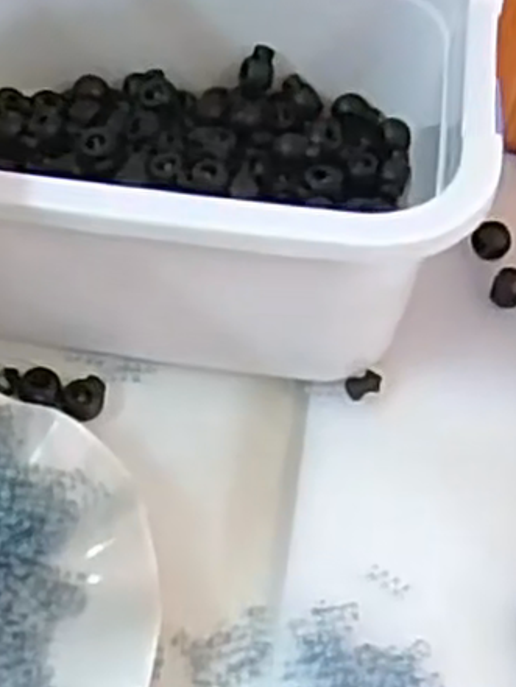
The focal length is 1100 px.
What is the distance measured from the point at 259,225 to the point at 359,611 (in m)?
0.146

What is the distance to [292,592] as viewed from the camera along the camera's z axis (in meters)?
0.416

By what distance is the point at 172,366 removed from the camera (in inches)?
18.77

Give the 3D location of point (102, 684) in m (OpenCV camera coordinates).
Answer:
(-0.054, 0.119, 0.383)

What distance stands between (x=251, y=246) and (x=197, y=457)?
109 millimetres

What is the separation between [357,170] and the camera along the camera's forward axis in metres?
0.507

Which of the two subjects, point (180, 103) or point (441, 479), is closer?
point (441, 479)

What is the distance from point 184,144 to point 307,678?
0.770ft

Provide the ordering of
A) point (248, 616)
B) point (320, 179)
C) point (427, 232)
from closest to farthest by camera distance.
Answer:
point (427, 232) → point (248, 616) → point (320, 179)

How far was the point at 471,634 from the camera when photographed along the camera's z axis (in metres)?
0.407

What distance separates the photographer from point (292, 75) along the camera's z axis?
52.2cm

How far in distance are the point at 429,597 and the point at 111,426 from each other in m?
0.143

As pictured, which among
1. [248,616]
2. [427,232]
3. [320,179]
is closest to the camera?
[427,232]

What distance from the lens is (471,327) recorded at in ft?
1.589

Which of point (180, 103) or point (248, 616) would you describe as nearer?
point (248, 616)

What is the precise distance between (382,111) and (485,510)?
0.200 metres

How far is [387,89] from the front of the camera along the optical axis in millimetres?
523

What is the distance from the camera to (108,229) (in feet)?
1.227

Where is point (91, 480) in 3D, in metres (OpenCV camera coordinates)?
(-0.064, 0.052, 0.419)

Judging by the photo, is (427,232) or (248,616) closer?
(427,232)

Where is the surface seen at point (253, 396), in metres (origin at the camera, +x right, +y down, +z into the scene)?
(-0.002, 0.023, 0.471)

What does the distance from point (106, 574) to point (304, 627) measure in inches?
2.92

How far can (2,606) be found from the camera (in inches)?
15.51
